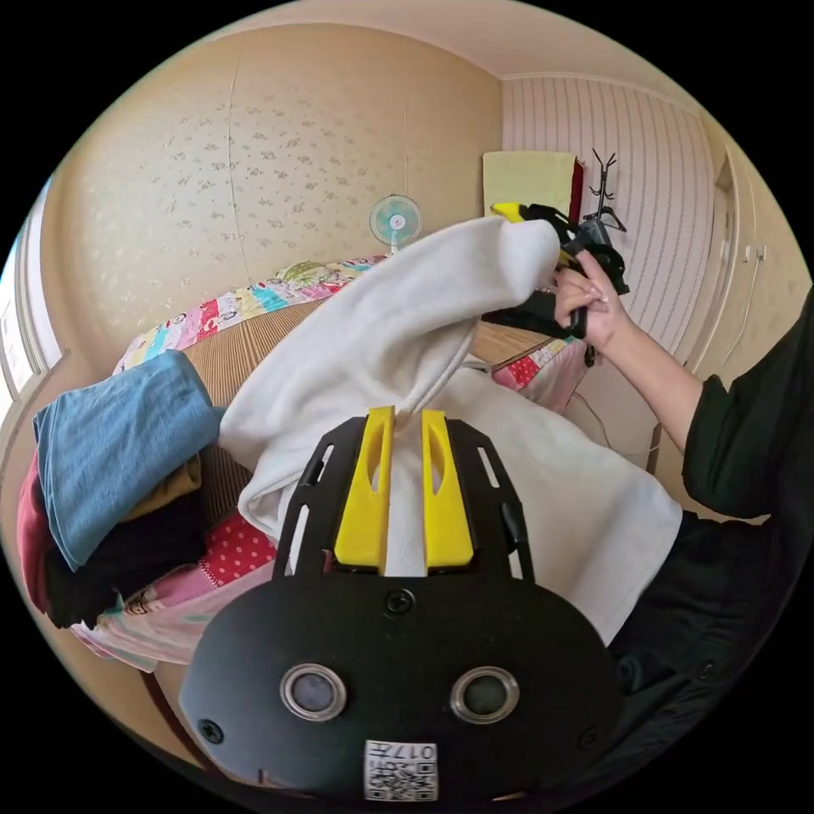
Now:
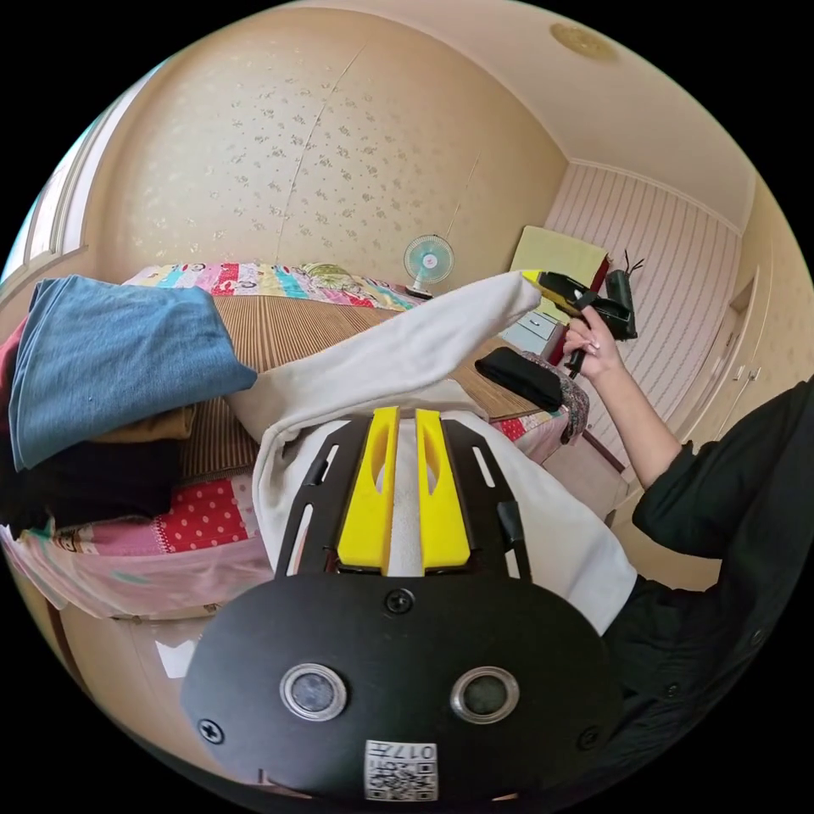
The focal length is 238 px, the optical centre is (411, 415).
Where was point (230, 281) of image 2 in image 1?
[212, 319]
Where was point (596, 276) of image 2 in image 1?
[573, 184]
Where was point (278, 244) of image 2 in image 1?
[245, 265]
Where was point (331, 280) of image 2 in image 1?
[306, 278]
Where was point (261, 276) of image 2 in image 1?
[240, 302]
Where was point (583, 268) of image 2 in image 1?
[557, 179]
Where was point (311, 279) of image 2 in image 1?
[288, 284]
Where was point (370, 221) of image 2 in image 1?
[324, 207]
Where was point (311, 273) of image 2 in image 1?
[286, 278]
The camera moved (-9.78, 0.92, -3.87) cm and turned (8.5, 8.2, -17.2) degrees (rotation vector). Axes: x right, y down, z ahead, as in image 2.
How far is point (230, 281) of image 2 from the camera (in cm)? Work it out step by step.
Match in image 1: (212, 319)
Lens distortion: too large to triangulate
Depth by eye: about 132.1 cm
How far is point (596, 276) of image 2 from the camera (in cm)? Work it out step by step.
Match in image 1: (573, 184)
Lens distortion: too large to triangulate
Depth by eye: about 257.1 cm
